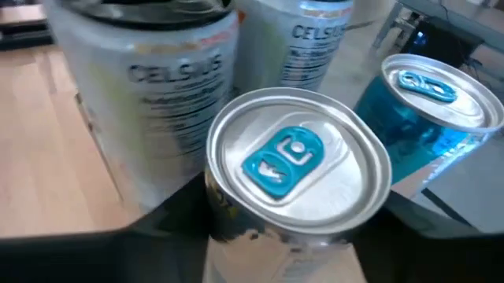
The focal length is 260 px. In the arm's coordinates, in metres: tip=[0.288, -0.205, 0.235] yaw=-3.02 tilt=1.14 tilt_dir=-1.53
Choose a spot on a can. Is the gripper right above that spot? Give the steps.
Can: pixel (291, 28)
Going straight down, the gripper lands at: (275, 184)
Offset right in the image ≈ -0.001 m
Offset up in the image ≈ 0.046 m
Image right, in the arm's axes = (cos(yaw), sin(yaw)) = (cos(-3.02), sin(-3.02)) = (-0.993, -0.121)
Image up, in the arm's axes = (-sin(yaw), cos(yaw)) = (0.121, -0.993)
Move = offset right * image right + offset up * image up = -0.001 * (-0.993, -0.121) + 0.046 * (0.121, -0.993) = (0.007, -0.046) m
Target = tip + move = (0.288, -0.205) + (0.007, -0.046) = (0.295, -0.251) m
Distance to move = sqrt(0.007^2 + (-0.046)^2) = 0.047 m
Lined up (within 0.02 m)? 0.047 >= 0.02, so no
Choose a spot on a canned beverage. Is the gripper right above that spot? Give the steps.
Canned beverage: pixel (431, 112)
Going straight down, the gripper lands at: (275, 184)
Offset right in the image ≈ 0.058 m
Offset up in the image ≈ 0.017 m
Image right, in the arm's axes = (cos(yaw), sin(yaw)) = (cos(-3.02), sin(-3.02)) = (-0.993, -0.121)
Image up, in the arm's axes = (-sin(yaw), cos(yaw)) = (0.121, -0.993)
Move = offset right * image right + offset up * image up = 0.058 * (-0.993, -0.121) + 0.017 * (0.121, -0.993) = (-0.056, -0.024) m
Target = tip + move = (0.288, -0.205) + (-0.056, -0.024) = (0.232, -0.229) m
Distance to move = sqrt((-0.056)^2 + (-0.024)^2) = 0.061 m
Lined up (within 0.02 m)? 0.061 >= 0.02, so no
